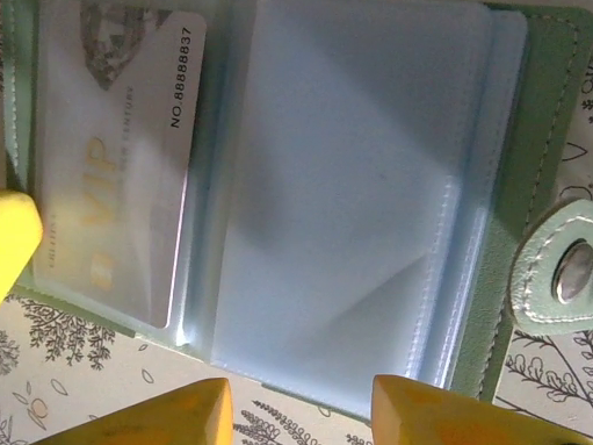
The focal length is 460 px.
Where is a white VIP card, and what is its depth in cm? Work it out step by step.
Pixel: (114, 182)
Edges: (86, 308), (124, 5)
Apparent size = sqrt((124 - 86)^2 + (308 - 5)^2) = 305 px
Actual size: about 9.0 cm
Depth = focal length * actual size / apparent size = 460 * 9.0 / 305 = 13.6 cm
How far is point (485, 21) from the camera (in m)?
0.09
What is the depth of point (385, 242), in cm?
10.3
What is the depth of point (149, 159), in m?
0.12
